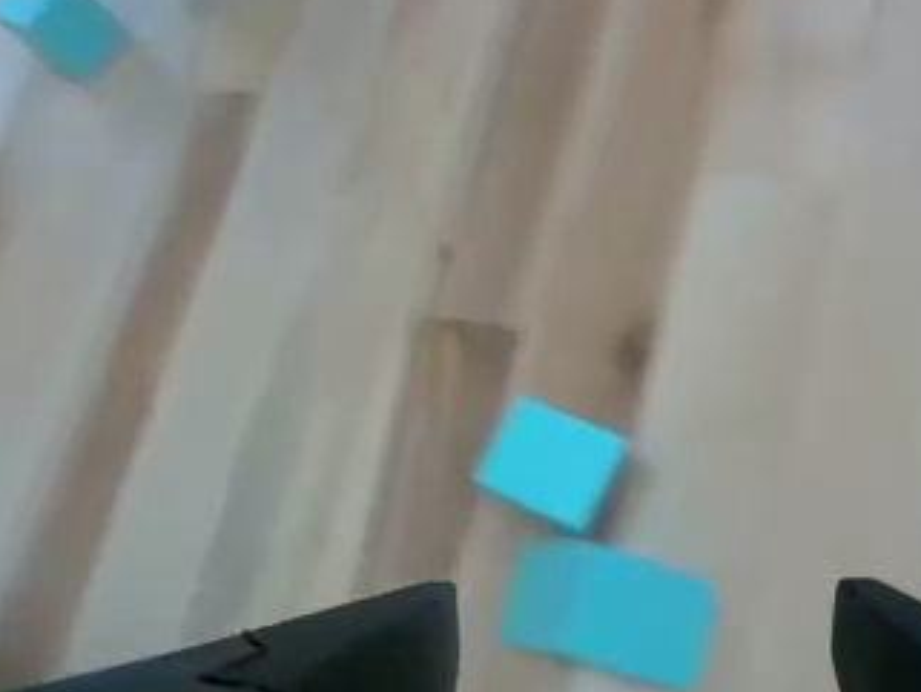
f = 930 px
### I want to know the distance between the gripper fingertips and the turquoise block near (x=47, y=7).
Approx. 0.391 meters

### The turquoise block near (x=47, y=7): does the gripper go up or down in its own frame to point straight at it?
Up

